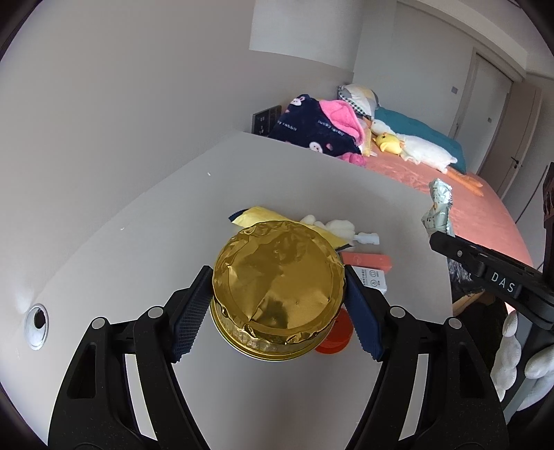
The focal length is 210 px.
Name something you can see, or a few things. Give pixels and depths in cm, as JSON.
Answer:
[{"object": "tabletop", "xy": [284, 180], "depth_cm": 36.5}, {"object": "orange cap", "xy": [334, 341], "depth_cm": 15.9}, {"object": "gold foil cup", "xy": [279, 286], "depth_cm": 9.4}, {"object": "pink bar", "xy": [367, 260], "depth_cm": 23.2}]

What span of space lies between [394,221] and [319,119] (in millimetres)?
386

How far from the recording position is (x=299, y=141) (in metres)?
0.581

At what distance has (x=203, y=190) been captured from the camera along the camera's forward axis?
32.1cm

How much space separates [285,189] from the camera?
1.137 feet

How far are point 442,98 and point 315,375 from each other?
327.3cm

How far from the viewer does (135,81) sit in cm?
19.2

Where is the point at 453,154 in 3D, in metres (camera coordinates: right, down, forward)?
(1.533, -0.581, 1.337)

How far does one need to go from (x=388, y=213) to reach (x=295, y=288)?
304 mm

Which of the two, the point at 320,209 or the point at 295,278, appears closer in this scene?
the point at 295,278

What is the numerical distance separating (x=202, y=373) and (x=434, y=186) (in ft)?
1.062

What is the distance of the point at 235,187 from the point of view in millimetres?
336

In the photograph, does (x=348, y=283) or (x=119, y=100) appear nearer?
(x=348, y=283)

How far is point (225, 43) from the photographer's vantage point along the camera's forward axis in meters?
0.300

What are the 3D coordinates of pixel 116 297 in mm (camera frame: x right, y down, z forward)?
(-177, 84, 173)

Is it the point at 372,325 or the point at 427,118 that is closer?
the point at 372,325

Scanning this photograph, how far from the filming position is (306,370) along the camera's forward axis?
15.6cm

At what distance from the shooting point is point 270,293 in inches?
3.63
